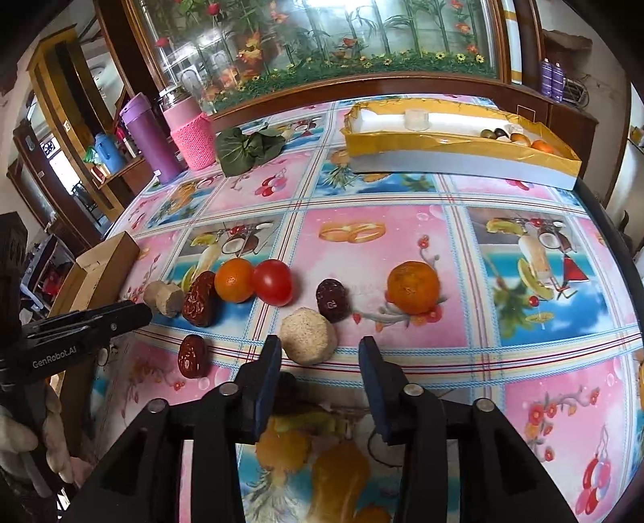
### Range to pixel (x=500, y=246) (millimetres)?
Approx. 151 millimetres.

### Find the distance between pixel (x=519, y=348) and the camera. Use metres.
Approx. 0.107 metres.

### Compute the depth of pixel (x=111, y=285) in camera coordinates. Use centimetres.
Approx. 22.7 centimetres.

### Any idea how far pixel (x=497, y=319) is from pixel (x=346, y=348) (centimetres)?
Approx. 9.7 centimetres.

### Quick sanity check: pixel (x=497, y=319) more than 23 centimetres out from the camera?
No.

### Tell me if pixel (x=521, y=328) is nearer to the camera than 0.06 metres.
No.

